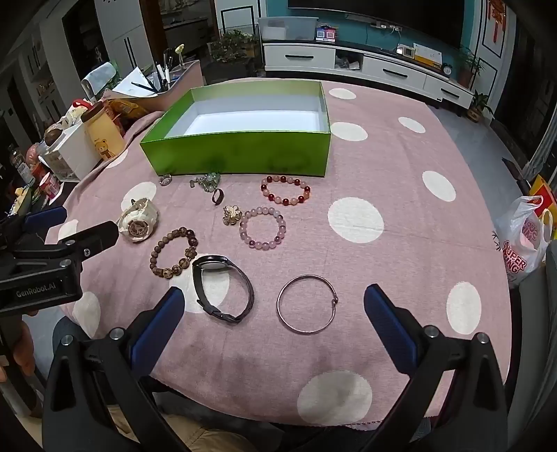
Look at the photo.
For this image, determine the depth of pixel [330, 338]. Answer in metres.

I'd say 0.182 m.

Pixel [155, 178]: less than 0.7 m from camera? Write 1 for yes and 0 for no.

1

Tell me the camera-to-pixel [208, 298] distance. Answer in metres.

About 0.210 m from the camera.

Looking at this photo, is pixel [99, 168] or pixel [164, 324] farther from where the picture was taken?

Pixel [99, 168] is more distant.

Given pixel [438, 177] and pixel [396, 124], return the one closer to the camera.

Pixel [438, 177] is the nearer one.

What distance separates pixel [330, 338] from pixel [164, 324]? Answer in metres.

Straight line: 0.157 m.

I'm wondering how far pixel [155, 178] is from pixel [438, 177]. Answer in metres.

Approximately 0.493 m.

